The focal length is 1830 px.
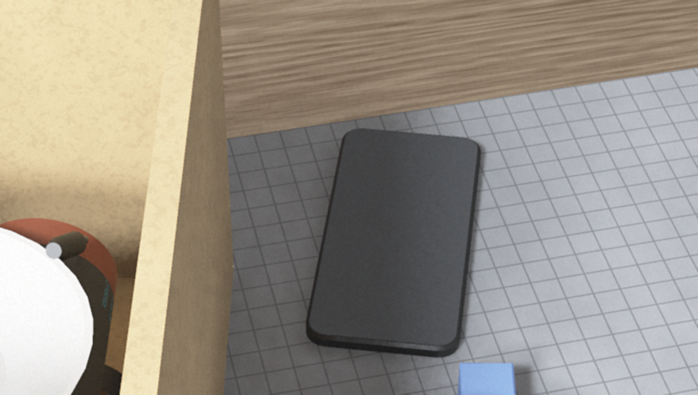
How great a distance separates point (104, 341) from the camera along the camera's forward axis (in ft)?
2.48

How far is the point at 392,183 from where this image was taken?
0.95 meters

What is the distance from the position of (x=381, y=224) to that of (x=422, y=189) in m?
0.03

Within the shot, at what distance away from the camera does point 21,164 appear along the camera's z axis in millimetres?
858

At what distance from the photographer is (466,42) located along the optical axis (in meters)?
2.11

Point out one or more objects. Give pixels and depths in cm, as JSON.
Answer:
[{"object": "plug", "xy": [67, 245], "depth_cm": 72.6}]

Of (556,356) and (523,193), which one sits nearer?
(556,356)

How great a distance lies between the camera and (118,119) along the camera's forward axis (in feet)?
2.75

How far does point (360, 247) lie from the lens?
0.92 m

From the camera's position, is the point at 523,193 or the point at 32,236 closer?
the point at 32,236

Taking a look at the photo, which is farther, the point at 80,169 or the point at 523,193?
the point at 523,193

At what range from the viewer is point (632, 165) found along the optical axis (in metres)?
0.98

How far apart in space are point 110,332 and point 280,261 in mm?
95

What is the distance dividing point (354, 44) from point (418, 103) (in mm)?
126

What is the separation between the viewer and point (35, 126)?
2.762ft

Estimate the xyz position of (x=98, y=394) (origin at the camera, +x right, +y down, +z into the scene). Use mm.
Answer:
(-101, 79, 740)

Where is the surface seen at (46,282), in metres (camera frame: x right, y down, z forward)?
(-0.118, 0.033, 0.718)

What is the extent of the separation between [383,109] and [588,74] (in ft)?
0.79
